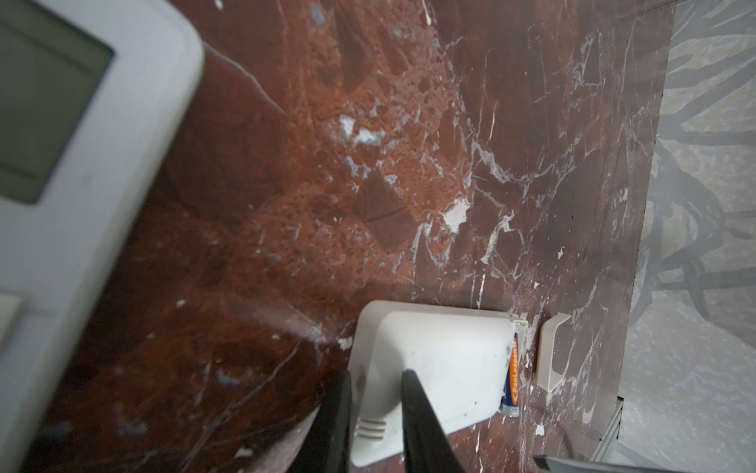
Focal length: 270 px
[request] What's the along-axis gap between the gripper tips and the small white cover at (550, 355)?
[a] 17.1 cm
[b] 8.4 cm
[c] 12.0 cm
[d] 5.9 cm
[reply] [b] 8.4 cm
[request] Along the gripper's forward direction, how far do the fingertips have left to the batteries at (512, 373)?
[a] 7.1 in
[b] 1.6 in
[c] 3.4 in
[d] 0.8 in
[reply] [b] 1.6 in
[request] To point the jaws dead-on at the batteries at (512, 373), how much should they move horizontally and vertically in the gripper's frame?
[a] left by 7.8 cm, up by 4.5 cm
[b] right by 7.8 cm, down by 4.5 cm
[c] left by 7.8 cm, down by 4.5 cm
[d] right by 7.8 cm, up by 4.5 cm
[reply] [b] right by 7.8 cm, down by 4.5 cm
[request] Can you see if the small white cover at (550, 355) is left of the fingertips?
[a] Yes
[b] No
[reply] [b] No
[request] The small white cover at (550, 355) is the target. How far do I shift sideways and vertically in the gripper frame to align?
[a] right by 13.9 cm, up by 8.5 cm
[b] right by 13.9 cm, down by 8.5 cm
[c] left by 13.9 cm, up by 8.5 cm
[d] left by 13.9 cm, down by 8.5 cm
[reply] [b] right by 13.9 cm, down by 8.5 cm
